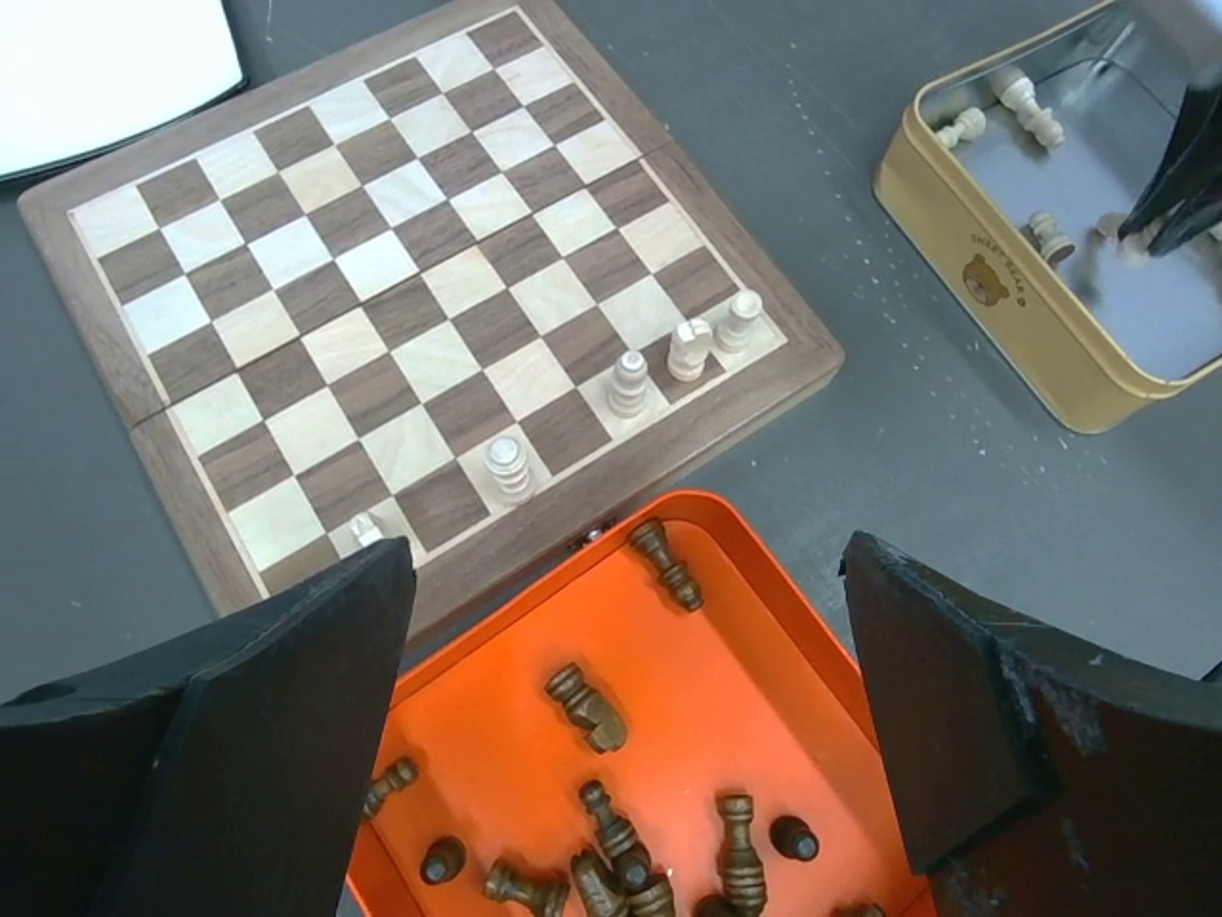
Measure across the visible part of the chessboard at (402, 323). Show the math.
Physical size ≈ 28.6 cm
Edges: (141, 452), (701, 177)
Apparent size = √((701 − 141)² + (452 − 177)²) = 624 px
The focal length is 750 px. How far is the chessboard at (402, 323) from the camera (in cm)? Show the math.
Distance from the camera = focal length × physical size ÷ apparent size = 750 × 28.6 ÷ 624 = 34.4 cm
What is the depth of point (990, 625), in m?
0.095
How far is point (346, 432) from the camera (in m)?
0.322
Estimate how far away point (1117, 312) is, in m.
0.381
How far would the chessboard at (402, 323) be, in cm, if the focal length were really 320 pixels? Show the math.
Distance from the camera = focal length × physical size ÷ apparent size = 320 × 28.6 ÷ 624 = 14.7 cm
